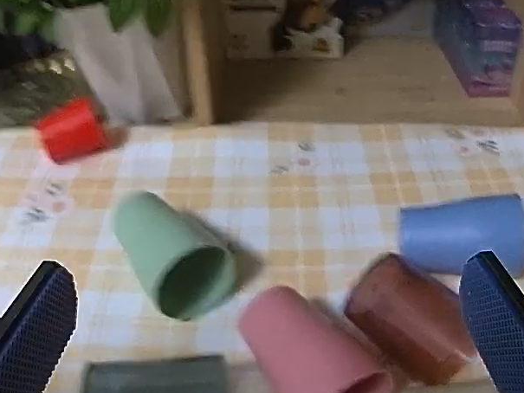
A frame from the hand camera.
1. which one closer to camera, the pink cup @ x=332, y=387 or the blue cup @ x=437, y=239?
the pink cup
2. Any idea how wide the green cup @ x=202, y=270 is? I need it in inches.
2.6in
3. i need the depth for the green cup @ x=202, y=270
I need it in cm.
42.7cm
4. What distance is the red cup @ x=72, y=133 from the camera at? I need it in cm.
55.1cm
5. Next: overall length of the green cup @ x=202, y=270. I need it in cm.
11.8cm
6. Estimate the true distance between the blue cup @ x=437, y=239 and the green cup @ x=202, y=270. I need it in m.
0.191m
